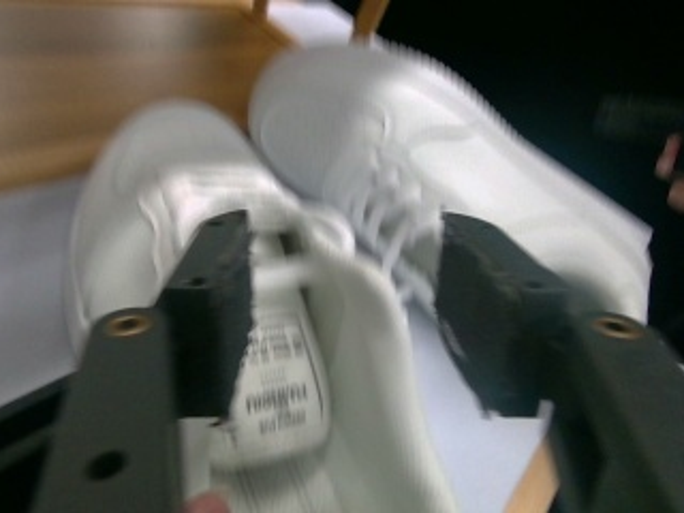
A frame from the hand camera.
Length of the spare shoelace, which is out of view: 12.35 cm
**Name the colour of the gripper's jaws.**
Dark grey or black

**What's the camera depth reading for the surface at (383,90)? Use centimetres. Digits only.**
26.2

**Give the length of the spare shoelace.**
12.35 cm

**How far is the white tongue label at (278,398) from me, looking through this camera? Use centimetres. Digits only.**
15.2

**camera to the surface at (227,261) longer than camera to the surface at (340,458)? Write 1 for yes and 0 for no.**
0

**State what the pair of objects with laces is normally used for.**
Wearing on the feet

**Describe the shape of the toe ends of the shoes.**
The toe ends of the shoes are rounded.

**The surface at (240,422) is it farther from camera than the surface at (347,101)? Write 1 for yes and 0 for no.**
0

